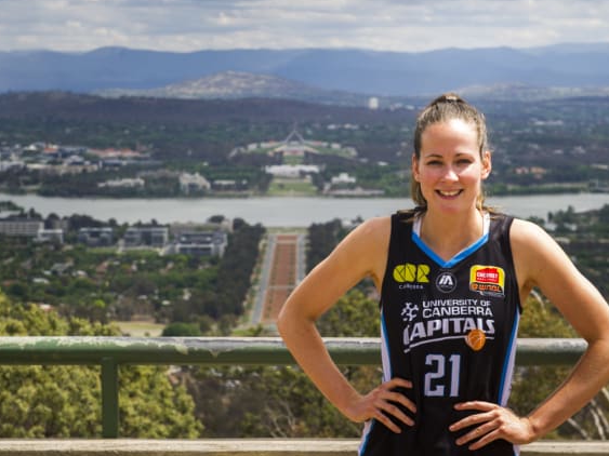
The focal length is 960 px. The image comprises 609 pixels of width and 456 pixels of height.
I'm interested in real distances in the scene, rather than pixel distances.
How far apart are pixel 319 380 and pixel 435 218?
433 millimetres

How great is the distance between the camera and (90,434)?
1040cm

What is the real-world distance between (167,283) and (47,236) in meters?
13.3

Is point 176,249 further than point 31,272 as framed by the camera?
Yes

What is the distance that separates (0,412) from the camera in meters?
9.91

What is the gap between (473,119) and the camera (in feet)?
6.31

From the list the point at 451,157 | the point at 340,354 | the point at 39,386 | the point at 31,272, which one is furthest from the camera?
the point at 31,272

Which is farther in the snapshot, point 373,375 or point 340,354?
point 373,375

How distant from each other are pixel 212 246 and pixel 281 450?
153 feet

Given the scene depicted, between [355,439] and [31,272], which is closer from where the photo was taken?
[355,439]

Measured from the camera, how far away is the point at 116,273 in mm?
41141

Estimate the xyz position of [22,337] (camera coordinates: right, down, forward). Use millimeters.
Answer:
(-863, 336, 2921)

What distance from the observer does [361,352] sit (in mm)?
2801

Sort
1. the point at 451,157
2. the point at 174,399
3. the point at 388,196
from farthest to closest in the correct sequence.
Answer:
the point at 388,196, the point at 174,399, the point at 451,157

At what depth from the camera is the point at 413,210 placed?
2.03 m

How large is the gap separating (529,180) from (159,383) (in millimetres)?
57582

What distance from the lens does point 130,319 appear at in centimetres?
3022

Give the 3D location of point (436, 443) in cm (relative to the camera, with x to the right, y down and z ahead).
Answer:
(26, 43, 190)

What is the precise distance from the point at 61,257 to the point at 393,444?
44.7 meters

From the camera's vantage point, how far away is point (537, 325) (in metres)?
11.0

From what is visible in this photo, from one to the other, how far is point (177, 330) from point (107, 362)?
76.1 ft

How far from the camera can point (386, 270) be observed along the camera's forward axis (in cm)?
196

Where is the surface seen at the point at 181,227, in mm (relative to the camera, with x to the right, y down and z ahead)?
(-7178, -31, 55751)
